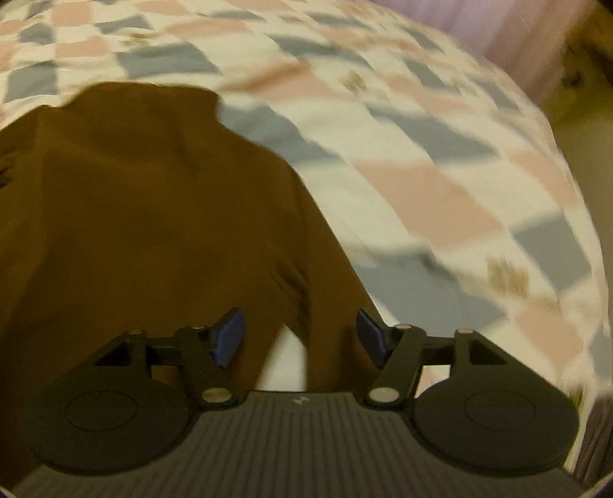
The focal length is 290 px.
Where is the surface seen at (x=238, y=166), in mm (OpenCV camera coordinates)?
(-64, -79, 262)

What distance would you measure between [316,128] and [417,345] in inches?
12.53

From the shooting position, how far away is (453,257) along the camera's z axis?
30.1cm

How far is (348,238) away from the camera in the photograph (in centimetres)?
27.3

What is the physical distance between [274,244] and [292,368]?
10.0 centimetres

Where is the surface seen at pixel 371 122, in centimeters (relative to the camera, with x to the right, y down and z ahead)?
(9.4, -18.0, 37.4)

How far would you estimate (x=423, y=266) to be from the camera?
11.19 inches

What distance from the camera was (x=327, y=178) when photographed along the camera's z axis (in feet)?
0.993

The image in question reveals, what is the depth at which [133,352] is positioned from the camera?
0.073 m

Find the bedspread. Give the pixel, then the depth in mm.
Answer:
[440,161], 366 mm

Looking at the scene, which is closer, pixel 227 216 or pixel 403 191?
pixel 227 216

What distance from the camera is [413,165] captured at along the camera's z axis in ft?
1.145

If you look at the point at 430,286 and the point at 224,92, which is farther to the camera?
the point at 224,92

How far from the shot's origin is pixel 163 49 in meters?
0.368

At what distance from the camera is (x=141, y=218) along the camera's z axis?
0.210 m

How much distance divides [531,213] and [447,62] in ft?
1.902

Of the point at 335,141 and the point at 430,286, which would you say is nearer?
the point at 430,286

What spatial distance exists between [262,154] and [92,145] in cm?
19.0
